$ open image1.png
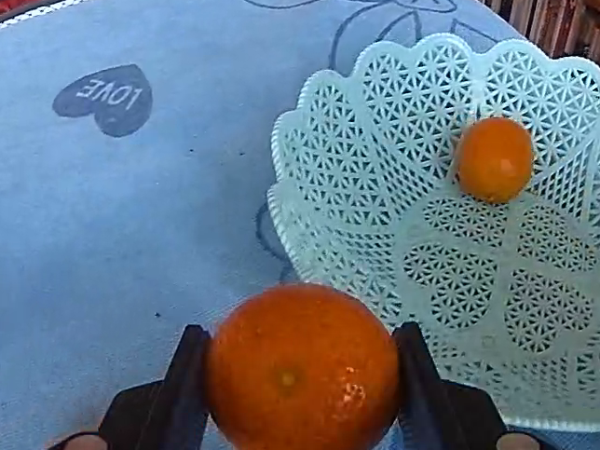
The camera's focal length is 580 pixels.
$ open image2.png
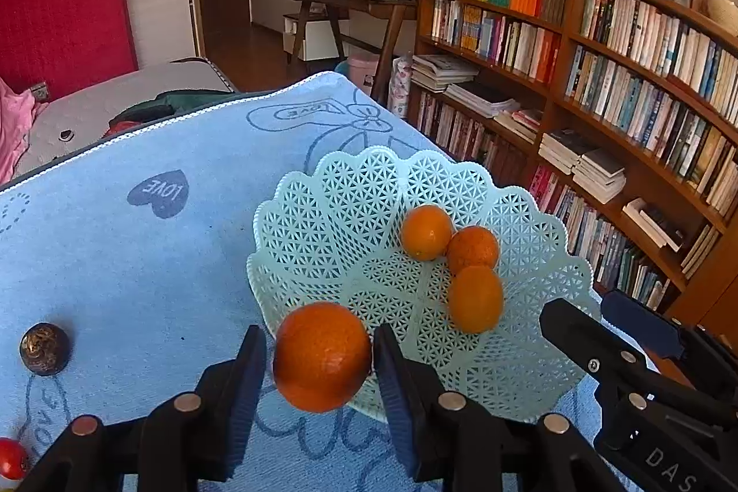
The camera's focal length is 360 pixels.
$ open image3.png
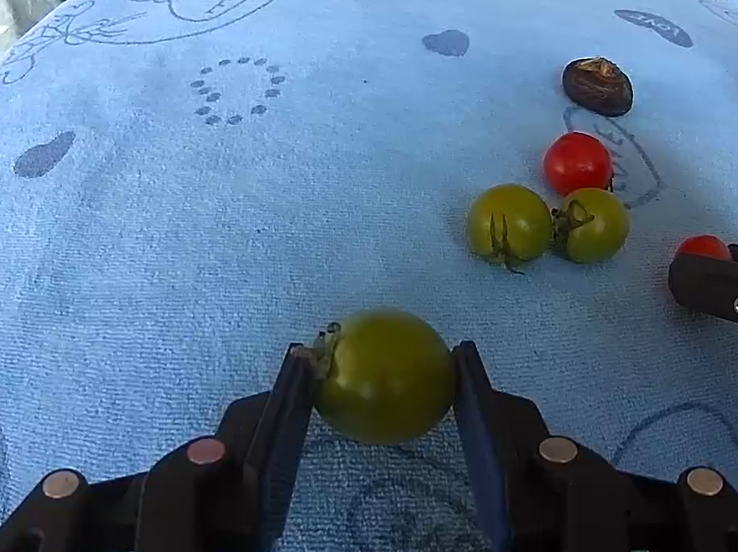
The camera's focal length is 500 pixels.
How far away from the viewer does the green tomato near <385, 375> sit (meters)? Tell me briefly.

0.101 metres, roughly.

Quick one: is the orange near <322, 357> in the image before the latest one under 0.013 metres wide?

no

